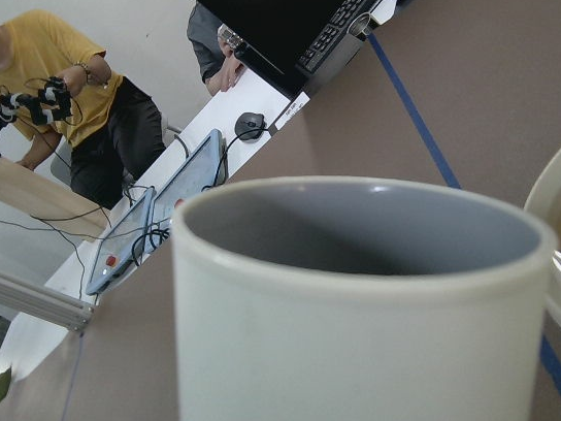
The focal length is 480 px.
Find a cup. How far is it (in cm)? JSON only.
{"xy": [348, 299], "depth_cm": 7.5}
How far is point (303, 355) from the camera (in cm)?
7.8
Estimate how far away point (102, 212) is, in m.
1.708
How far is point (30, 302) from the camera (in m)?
0.923
